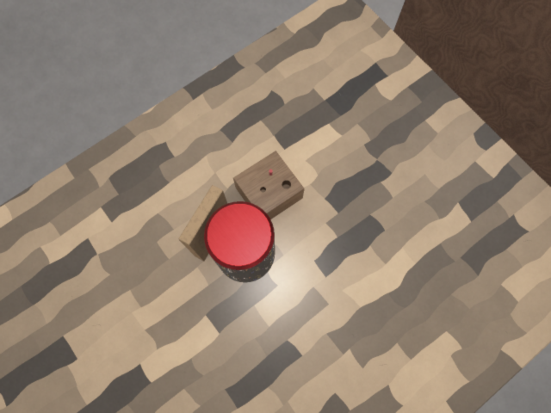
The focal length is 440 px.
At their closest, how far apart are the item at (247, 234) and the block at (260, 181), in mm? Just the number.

5

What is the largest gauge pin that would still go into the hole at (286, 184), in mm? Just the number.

12

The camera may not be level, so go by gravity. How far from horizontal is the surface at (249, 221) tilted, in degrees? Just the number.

0

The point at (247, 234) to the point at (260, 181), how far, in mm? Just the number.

111

